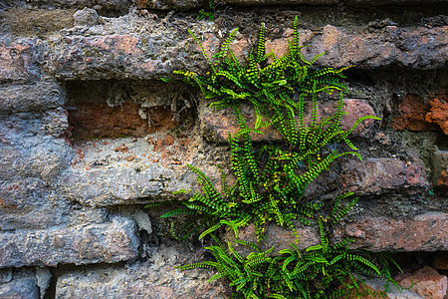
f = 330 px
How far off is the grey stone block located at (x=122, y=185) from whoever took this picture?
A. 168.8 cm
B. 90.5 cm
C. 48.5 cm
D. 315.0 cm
C
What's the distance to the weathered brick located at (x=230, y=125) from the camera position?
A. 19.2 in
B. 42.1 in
A
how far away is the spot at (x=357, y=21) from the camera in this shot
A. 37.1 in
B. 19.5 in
B
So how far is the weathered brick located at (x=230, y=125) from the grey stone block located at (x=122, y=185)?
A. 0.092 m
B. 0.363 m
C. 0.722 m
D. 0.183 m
D
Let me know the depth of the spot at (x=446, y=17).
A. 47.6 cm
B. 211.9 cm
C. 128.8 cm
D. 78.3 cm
A
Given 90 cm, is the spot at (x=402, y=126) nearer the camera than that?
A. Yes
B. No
A
